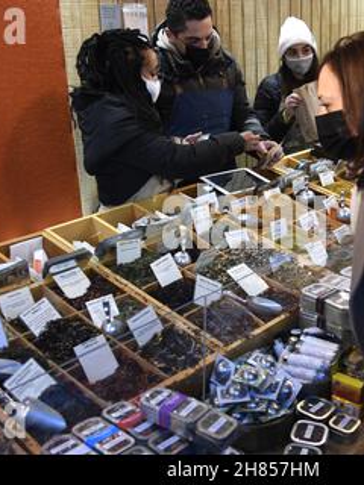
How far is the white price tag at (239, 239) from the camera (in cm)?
242.8
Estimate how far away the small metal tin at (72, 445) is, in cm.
130.6
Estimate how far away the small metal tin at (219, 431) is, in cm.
131.9
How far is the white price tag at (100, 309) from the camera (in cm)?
196.8
